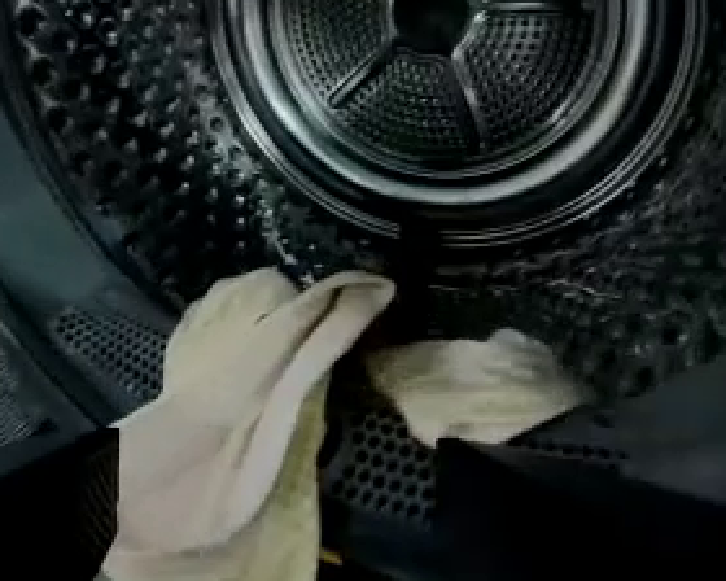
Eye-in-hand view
Work out how far the spot at x=486, y=99 is from the shiny perforated metal drum located at x=436, y=11.
=> It comes to 115 mm.
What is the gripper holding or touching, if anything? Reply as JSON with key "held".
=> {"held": "pale cloth"}
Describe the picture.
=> Two pale pieces of cloth are seen at the opening of a dark, shiny metal drum with a perforated surface, with dark gripper parts at the bottom edge.
Estimate depth: the shiny perforated metal drum located at x=436, y=11.
=> Depth: 386 mm.
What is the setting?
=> Inside a washer or dryer drum
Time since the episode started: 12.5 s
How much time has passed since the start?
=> 12.5 s
